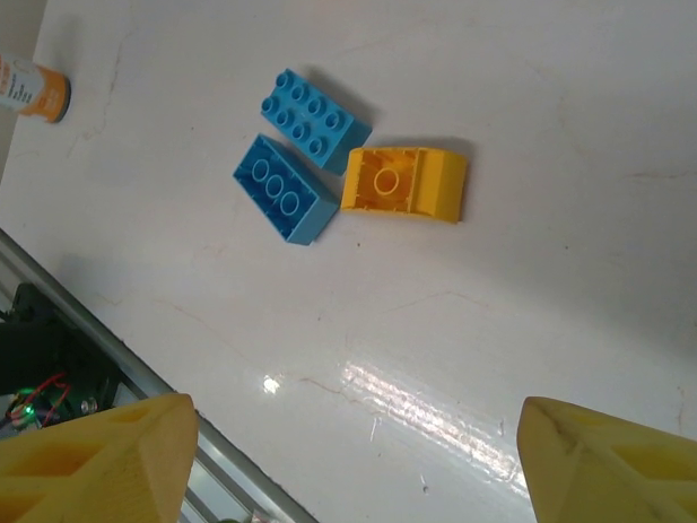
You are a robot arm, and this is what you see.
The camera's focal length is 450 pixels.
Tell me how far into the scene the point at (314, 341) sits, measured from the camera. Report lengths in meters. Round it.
Maybe 0.25m.
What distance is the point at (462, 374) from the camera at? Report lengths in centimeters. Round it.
20cm or so.
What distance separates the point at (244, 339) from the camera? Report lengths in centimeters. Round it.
28cm.
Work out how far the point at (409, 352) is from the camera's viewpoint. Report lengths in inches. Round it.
I'd say 9in.
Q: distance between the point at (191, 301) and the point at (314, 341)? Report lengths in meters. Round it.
0.11m or so.
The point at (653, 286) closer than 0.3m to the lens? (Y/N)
Y.
